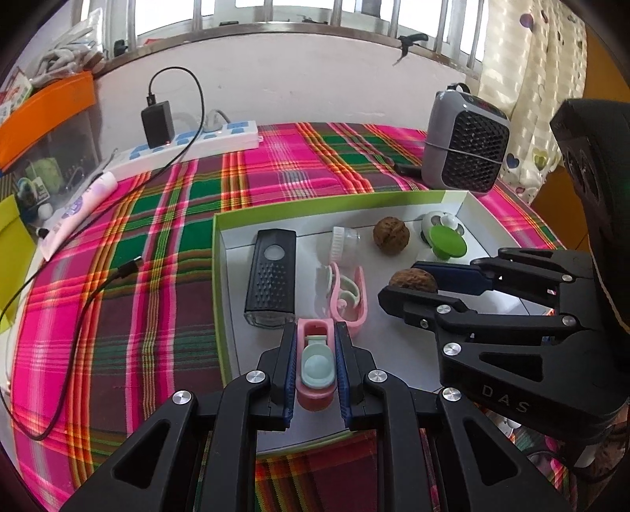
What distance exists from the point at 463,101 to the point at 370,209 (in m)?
0.171

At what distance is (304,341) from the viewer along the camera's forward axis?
112 millimetres

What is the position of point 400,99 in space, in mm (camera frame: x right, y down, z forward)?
(207, -406, 458)

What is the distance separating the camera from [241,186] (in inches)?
9.44

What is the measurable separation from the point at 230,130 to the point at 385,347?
343 mm

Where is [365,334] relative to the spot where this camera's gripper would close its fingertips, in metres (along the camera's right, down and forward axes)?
(0.031, 0.006, 0.012)

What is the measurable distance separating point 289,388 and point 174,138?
0.388 metres

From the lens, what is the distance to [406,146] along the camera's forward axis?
372 millimetres

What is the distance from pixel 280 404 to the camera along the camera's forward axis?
0.231ft

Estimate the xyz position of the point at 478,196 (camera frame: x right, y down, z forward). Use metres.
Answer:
(0.219, -0.096, 0.261)

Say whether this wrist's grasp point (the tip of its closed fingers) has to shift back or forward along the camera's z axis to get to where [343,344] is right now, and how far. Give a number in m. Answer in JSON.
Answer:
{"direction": "back", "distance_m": 0.032}

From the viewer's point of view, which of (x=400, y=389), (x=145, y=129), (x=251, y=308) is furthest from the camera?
(x=145, y=129)

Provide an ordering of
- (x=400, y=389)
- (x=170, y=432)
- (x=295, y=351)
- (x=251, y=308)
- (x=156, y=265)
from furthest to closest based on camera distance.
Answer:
1. (x=156, y=265)
2. (x=251, y=308)
3. (x=295, y=351)
4. (x=400, y=389)
5. (x=170, y=432)

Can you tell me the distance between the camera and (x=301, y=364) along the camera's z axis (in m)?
0.101

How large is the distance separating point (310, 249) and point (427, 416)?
0.142m

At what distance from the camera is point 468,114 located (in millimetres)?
182

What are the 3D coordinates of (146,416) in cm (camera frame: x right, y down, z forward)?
(-9.7, 8.6, 9.5)

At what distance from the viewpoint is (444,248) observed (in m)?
0.154

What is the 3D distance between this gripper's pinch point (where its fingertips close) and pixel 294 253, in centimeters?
5.0

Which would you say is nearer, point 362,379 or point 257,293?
point 362,379

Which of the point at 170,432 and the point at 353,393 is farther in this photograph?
the point at 353,393

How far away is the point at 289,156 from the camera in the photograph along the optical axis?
0.297 m

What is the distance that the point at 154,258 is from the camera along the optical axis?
0.170 metres

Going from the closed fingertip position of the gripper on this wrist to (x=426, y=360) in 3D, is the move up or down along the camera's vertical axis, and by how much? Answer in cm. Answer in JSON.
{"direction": "down", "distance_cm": 2.2}

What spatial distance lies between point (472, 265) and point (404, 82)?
54.4 cm

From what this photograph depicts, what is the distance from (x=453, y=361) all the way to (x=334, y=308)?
7.2 centimetres
